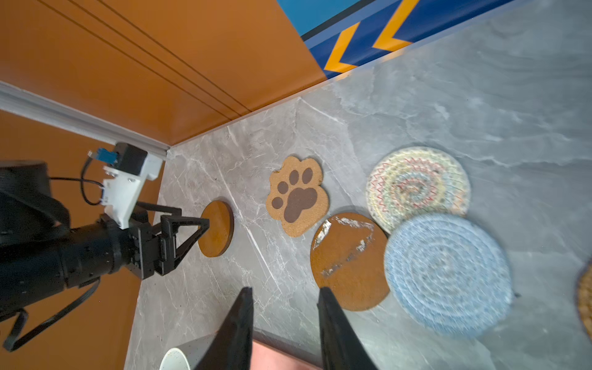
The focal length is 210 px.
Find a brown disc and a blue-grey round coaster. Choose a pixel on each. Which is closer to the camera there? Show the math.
Brown disc: at (348, 245), depth ≈ 26.7 cm
Blue-grey round coaster: at (447, 269), depth ≈ 20.8 cm
Compare the depths: 20.8 < 26.7
Closer to the camera: blue-grey round coaster
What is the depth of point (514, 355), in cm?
17.7
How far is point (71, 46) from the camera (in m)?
0.355
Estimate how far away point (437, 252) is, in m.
0.214
